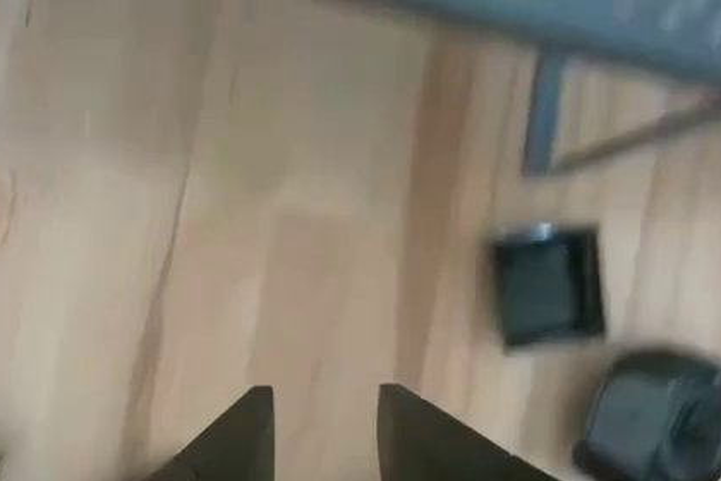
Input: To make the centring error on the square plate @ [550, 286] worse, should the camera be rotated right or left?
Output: left
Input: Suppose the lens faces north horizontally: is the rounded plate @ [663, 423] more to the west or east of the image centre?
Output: east
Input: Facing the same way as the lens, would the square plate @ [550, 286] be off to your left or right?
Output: right
